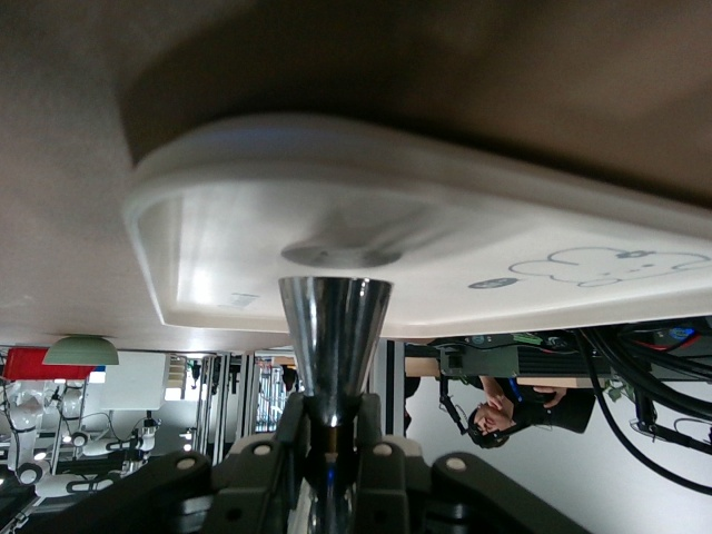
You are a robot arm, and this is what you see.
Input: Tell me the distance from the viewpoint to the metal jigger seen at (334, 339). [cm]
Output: Roughly 13.6 centimeters.
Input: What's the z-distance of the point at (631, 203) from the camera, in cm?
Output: Roughly 9.1 centimeters.
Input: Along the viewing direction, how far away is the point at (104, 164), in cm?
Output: Roughly 8.9 centimeters.
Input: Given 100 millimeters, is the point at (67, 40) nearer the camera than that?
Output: Yes.
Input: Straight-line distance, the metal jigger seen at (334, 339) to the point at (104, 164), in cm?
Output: Roughly 7.8 centimeters.
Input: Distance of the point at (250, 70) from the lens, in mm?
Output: Roughly 59 millimeters.
